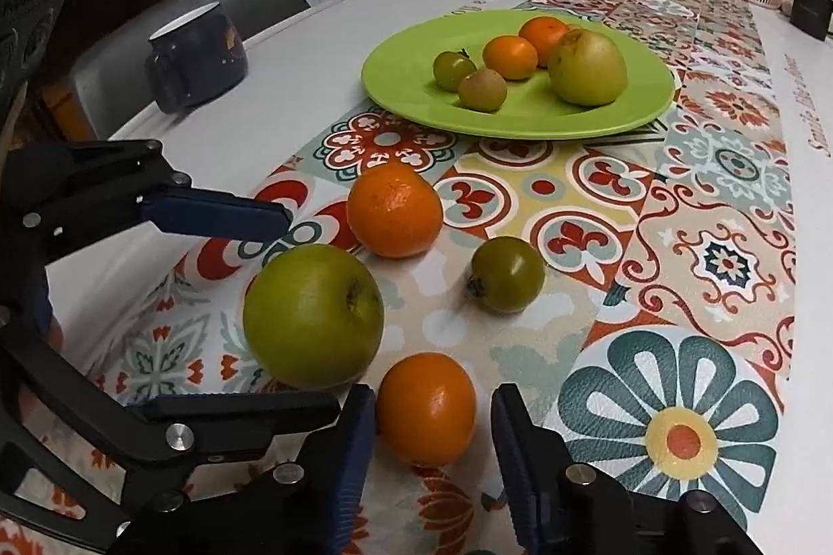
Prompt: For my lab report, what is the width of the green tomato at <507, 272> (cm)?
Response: Roughly 2.7 cm.

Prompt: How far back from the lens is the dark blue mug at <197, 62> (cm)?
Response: About 28.8 cm.

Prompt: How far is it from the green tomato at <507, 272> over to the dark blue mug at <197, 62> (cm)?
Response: They're about 34.0 cm apart.

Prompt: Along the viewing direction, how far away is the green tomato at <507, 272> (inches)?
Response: Its depth is about 5.5 in.

